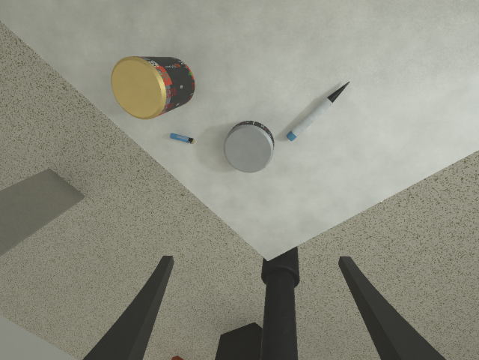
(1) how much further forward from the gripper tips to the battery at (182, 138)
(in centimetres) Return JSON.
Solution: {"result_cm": 29.2}
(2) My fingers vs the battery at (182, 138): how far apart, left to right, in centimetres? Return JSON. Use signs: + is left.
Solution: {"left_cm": 11.9}
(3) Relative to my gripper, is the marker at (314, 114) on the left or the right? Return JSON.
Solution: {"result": "right"}
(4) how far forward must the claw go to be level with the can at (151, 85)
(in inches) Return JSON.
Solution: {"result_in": 7.3}
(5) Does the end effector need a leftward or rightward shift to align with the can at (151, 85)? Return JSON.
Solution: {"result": "left"}
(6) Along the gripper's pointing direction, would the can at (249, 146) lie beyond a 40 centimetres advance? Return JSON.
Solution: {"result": false}
